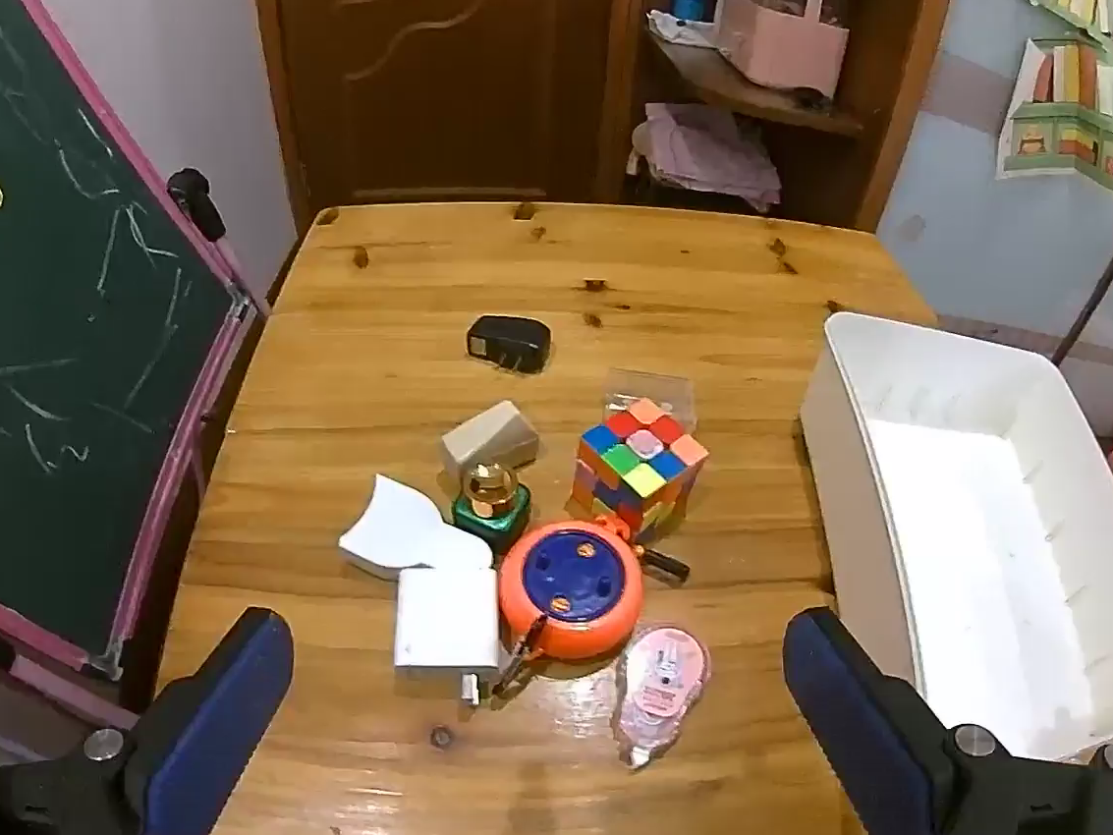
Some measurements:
the colour cube real width = 74 mm
the white bin at (985,550) ↔ the colour cube at (637,466) distance = 294 mm
the colour cube z distance from camera = 336 mm
nearer item, the pink correction tape dispenser vs the white bin = the pink correction tape dispenser
